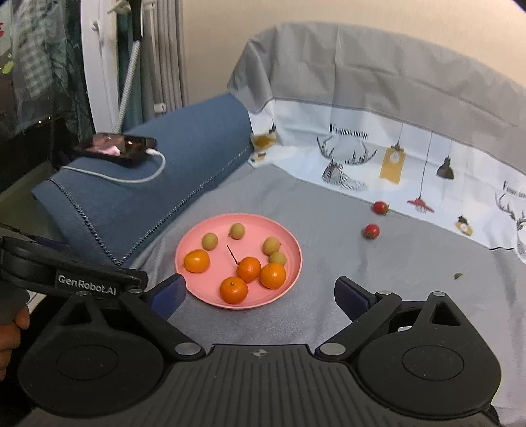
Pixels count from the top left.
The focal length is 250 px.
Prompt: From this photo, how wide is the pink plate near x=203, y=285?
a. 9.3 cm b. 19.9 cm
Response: b.

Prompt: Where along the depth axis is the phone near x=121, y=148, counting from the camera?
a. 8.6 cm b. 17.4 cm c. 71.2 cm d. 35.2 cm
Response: d.

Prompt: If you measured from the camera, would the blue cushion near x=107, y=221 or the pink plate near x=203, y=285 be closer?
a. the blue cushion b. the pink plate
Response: a.

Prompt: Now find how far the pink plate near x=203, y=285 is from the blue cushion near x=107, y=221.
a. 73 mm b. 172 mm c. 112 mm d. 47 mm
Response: b.

